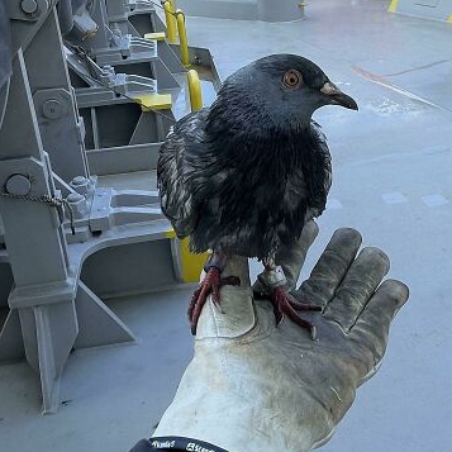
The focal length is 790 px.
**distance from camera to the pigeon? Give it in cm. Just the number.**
64.4

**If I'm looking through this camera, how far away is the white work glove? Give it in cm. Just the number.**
57.1

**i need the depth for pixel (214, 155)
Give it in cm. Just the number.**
64.9

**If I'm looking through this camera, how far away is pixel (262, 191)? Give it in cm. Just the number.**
64.7

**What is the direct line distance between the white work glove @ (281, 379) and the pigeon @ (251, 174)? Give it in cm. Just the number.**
16.4

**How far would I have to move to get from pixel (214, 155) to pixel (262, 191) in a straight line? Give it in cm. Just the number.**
5.0

